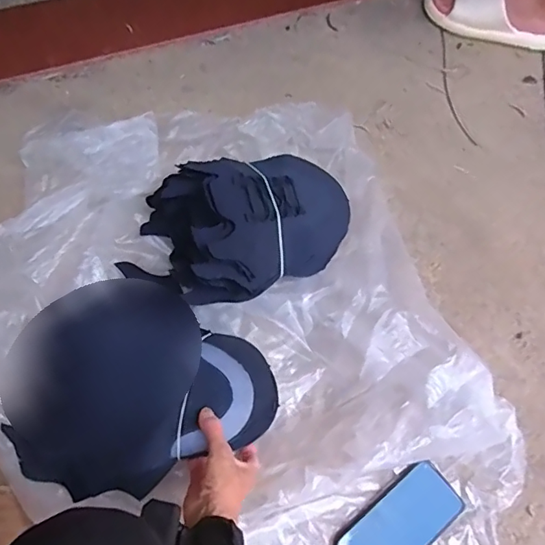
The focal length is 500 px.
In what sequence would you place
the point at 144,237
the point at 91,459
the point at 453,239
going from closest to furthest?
the point at 91,459 → the point at 144,237 → the point at 453,239

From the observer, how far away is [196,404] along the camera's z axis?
57.8 centimetres

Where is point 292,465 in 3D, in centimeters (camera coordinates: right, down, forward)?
(2.3, 23.4, 60.9)

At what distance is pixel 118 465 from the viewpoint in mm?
567

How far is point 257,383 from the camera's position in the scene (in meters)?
0.607

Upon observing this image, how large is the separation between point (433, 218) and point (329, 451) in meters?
0.421

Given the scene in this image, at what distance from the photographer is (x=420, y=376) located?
2.001 feet

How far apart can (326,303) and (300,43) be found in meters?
0.546

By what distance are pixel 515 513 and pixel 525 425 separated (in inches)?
4.52

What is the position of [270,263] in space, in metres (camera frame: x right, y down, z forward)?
(-0.004, -0.012, 0.677)

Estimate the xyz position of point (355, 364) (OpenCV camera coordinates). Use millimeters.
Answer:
(107, 119, 654)

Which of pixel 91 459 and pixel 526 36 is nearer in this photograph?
pixel 91 459

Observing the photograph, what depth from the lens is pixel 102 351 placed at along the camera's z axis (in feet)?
2.102

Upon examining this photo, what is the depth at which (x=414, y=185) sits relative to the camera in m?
0.846

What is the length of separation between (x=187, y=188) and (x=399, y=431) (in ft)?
1.385

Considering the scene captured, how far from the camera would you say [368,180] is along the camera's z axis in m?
0.785

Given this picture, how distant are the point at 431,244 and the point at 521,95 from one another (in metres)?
0.384

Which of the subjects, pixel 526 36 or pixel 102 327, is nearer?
pixel 102 327

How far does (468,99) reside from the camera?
0.936 meters

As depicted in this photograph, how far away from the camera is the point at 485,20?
980mm

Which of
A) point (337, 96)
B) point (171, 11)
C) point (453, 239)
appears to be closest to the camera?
point (453, 239)

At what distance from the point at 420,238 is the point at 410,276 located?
0.369 feet

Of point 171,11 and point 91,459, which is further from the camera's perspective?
point 171,11
